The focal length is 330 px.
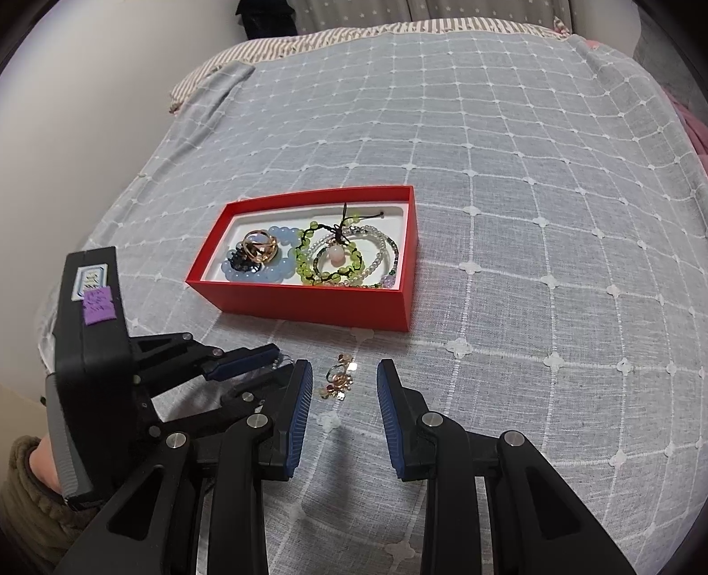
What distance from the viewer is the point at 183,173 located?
50.1 centimetres

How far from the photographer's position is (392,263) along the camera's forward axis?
181mm

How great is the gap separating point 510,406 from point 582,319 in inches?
3.63

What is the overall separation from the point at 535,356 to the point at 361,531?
0.157m

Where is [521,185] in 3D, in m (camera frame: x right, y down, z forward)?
(0.181, -0.112, 0.248)

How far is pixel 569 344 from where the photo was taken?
151 mm

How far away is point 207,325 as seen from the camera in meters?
0.236

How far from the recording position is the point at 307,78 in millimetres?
599

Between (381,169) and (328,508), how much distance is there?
12.89 inches

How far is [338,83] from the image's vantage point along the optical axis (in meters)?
0.550

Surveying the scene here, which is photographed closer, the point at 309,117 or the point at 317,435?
the point at 317,435

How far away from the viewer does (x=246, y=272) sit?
0.662 ft

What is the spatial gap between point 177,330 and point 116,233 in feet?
1.534

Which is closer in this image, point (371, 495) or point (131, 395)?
point (131, 395)

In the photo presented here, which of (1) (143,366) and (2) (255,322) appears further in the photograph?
(2) (255,322)

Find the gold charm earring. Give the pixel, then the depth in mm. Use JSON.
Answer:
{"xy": [339, 381], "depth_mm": 182}

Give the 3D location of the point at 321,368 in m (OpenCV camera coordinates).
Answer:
(-0.023, 0.057, 0.190)

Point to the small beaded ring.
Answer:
(283,362)

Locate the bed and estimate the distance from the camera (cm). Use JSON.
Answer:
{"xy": [534, 219], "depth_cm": 22.0}

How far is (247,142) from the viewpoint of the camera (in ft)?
1.581
